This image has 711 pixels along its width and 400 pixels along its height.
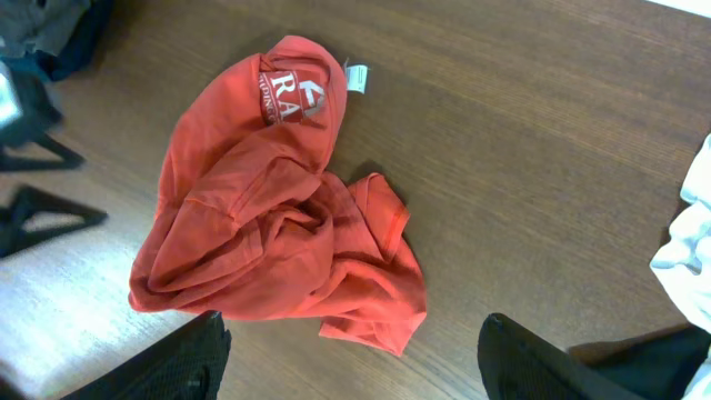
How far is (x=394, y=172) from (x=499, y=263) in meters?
0.136

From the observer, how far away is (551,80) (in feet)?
1.144

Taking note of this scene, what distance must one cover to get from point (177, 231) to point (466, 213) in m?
0.264

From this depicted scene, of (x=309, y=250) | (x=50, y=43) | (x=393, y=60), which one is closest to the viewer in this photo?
(x=309, y=250)

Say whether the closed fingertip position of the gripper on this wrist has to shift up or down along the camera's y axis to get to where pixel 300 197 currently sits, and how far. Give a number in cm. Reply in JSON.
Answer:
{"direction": "up", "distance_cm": 3.7}

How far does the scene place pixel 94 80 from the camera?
48.6 cm

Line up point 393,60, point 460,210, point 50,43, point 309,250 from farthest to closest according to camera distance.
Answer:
point 50,43 → point 393,60 → point 460,210 → point 309,250

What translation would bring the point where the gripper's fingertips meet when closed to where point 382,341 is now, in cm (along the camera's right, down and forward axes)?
(3.0, 10.3, 25.4)

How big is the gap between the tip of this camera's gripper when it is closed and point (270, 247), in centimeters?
23.5

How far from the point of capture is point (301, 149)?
0.366 meters

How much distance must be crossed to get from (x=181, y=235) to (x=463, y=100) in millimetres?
295

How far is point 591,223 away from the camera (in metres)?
0.329

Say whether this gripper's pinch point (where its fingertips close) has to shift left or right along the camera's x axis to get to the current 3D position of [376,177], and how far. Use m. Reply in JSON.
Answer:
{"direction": "right", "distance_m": 0.024}

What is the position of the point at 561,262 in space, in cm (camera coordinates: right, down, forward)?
(19.4, 5.9, 33.2)

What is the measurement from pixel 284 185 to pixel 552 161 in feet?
0.836

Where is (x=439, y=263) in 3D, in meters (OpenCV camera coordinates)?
(0.086, 0.064, 0.358)

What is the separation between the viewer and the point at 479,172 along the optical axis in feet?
1.172

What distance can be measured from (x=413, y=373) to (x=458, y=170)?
0.206 m

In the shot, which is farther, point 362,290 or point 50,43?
point 50,43

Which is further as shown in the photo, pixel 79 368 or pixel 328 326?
pixel 79 368

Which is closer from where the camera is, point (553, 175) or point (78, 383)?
point (553, 175)

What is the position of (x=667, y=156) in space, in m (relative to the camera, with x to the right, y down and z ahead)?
(0.282, -0.039, 0.320)

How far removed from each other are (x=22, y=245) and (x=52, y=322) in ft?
0.871

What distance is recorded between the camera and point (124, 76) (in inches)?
18.69

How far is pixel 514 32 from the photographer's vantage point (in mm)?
361

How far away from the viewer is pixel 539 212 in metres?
0.341

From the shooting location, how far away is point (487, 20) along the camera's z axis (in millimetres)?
369
